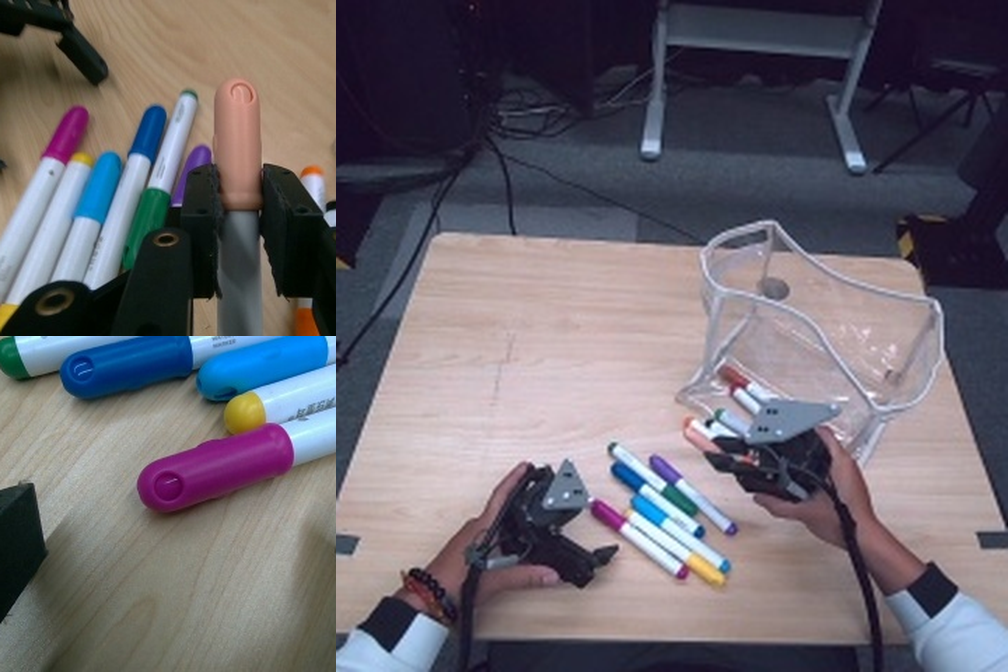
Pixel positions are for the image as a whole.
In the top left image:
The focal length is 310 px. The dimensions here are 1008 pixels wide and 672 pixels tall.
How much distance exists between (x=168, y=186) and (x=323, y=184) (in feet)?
0.320

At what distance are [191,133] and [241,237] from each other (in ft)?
0.463

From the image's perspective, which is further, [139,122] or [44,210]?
[139,122]

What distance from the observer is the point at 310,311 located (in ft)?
0.451

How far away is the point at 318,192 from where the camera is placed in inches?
6.83

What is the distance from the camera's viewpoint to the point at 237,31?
0.942 ft

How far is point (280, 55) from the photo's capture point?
267mm

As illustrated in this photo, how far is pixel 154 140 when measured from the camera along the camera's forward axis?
7.89 inches

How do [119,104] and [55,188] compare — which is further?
[119,104]

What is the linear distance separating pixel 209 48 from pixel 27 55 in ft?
0.504

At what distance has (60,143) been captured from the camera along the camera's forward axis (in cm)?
19.9

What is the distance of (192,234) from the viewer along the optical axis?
0.232 ft

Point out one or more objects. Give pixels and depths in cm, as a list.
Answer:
- peach-capped marker (238, 147): 9.4 cm

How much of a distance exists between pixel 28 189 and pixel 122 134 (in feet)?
0.227

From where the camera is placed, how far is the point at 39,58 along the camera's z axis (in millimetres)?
270

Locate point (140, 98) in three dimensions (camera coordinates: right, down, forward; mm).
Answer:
(-20, -54, 241)

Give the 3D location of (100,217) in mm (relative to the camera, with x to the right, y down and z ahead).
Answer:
(-36, 27, 174)

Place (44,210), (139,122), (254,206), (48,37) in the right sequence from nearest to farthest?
(254,206)
(44,210)
(139,122)
(48,37)
